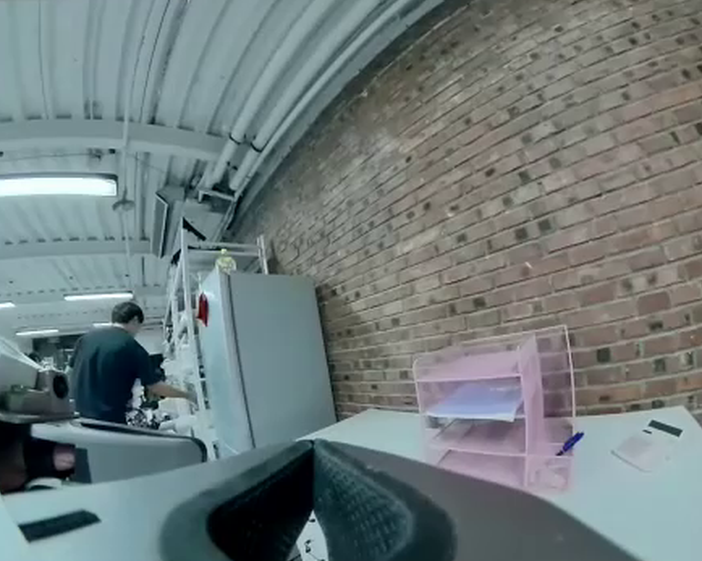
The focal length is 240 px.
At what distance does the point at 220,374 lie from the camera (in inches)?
38.10

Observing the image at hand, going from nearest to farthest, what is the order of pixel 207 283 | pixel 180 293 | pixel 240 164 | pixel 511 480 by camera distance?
pixel 511 480 < pixel 207 283 < pixel 240 164 < pixel 180 293

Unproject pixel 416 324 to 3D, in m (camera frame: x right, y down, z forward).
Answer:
(0.268, 0.172, 0.978)

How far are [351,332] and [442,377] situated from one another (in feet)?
2.525

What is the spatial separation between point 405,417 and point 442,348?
0.324 meters

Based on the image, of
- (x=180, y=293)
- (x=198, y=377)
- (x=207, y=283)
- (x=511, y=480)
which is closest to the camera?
(x=511, y=480)

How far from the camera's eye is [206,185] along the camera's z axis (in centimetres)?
181.3

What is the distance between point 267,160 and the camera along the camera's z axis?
6.305 ft

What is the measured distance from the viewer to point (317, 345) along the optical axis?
123.4cm

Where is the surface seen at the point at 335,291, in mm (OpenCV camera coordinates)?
(-82, 60, 1318)

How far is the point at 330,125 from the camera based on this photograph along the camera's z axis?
139.2cm

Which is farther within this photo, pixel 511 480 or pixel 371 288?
pixel 371 288

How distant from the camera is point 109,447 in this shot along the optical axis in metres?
0.066

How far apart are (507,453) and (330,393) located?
3.195 ft

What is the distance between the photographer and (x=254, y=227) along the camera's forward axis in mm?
2082

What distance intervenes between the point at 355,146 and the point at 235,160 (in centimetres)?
104.8

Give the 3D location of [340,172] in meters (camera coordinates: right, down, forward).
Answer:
(-0.048, -0.598, 1.323)

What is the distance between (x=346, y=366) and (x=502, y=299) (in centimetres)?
80.5

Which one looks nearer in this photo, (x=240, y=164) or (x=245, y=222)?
(x=240, y=164)

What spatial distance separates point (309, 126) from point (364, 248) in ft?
3.304

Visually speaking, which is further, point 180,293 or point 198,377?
point 180,293

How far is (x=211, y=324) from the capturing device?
103.0 cm

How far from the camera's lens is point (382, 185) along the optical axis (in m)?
1.128
